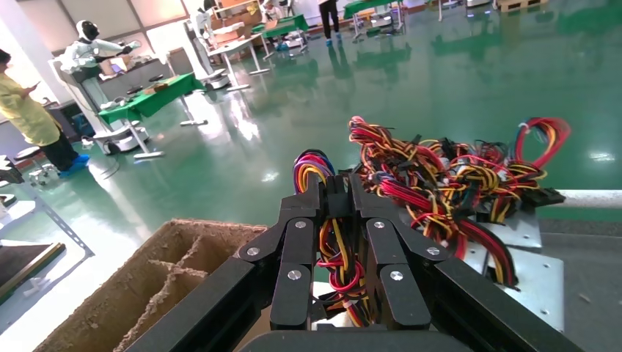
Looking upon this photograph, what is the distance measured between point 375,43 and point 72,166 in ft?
18.39

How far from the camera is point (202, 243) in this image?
0.64 meters

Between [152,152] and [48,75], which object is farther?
[48,75]

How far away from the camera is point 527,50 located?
4.07m

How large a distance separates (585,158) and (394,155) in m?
2.54

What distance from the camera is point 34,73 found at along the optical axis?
17.382 feet

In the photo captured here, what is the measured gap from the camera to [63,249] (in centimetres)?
185.2

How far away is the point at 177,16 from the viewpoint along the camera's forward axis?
7.75 m

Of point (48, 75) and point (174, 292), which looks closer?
point (174, 292)

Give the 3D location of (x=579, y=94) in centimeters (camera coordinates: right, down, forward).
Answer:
(243.3, -78.2, 289.9)

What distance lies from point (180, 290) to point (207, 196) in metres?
2.45

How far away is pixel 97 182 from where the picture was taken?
13.074ft

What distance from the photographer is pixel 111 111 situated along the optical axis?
3782mm

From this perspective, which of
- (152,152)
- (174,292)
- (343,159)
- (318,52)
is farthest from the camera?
(318,52)

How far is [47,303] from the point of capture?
1.03m

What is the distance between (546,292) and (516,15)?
22.338 feet

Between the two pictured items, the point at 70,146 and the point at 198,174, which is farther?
the point at 70,146

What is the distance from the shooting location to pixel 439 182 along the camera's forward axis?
40.5 centimetres

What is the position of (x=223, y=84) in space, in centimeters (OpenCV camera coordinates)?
(-192.6, -201.9, 678.4)

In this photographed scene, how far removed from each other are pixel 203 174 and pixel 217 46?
456.6cm

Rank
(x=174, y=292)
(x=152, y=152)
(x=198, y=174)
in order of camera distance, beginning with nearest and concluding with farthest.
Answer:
1. (x=174, y=292)
2. (x=198, y=174)
3. (x=152, y=152)

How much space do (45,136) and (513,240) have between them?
539.0 cm

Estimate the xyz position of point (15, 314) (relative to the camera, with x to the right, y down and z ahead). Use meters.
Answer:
(-1.391, 0.632, 1.483)
